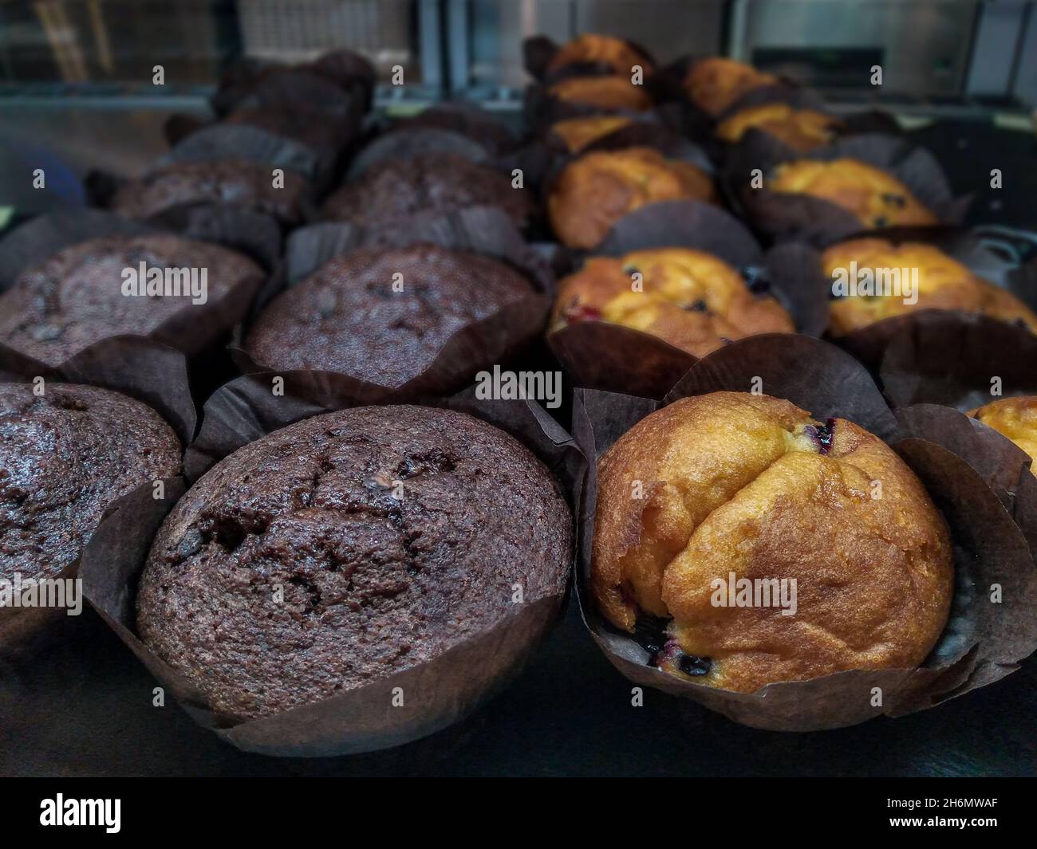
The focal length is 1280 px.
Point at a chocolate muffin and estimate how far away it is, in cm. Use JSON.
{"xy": [348, 556], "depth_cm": 25.1}
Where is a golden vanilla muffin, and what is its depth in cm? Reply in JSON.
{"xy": [768, 544], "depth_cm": 24.6}
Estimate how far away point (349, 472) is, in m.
0.263
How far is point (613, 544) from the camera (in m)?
0.261
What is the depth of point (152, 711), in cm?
26.6
